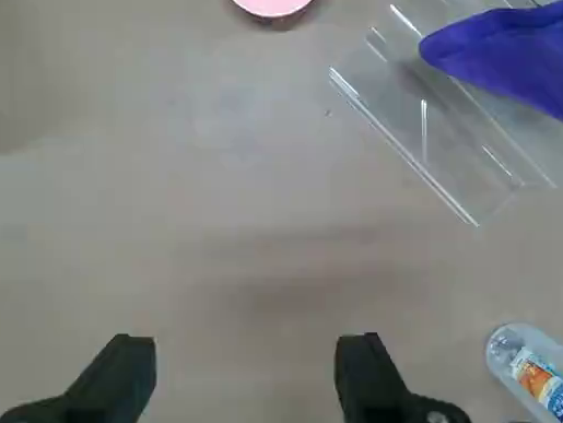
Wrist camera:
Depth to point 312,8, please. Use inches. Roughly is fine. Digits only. 22
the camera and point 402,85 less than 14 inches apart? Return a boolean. false
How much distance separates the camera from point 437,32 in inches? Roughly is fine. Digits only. 18
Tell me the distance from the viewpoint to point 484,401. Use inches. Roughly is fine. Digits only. 25
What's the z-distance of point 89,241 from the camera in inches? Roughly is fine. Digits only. 23
